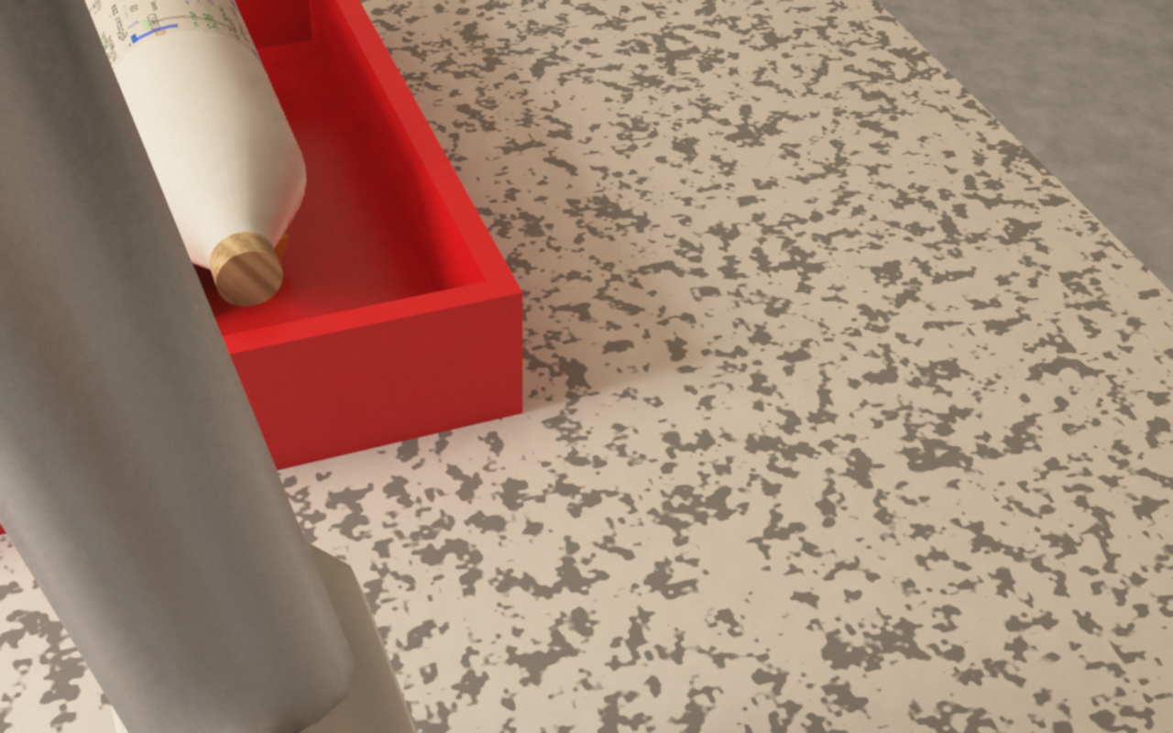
Prompt: From the camera, how far is the surface at (178, 27)? [centimeters] Answer in a sentence.
Response: From the viewpoint of this photo, the surface at (178, 27) is 80.3 centimetres away.

Prompt: For this image, determine the depth of the bottle @ (209, 133). [centimeters] Answer in a sentence.
Response: From the viewpoint of this photo, the bottle @ (209, 133) is 73.9 centimetres away.

Prompt: The surface at (358, 604) — depth? [centimeters] Answer in a sentence.
Response: The image puts the surface at (358, 604) at a depth of 51.5 centimetres.

Prompt: Give me the depth of the surface at (240, 368). [centimeters] Answer in a sentence.
Response: From the viewpoint of this photo, the surface at (240, 368) is 70.0 centimetres away.

Prompt: From where this photo was taken, how far away is the surface at (245, 216)? [centimeters] Answer in a sentence.
Response: The camera is separated from the surface at (245, 216) by 72.7 centimetres.

Prompt: Find the distance between the surface at (392, 83) and the camera. [centimeters] Answer in a sentence.
Response: The surface at (392, 83) has a depth from the camera of 86.8 centimetres.

Prompt: the depth at the surface at (177, 414)? [centimeters] Answer in a sentence.
Response: Relative to the camera, the surface at (177, 414) sits at a depth of 36.7 centimetres.

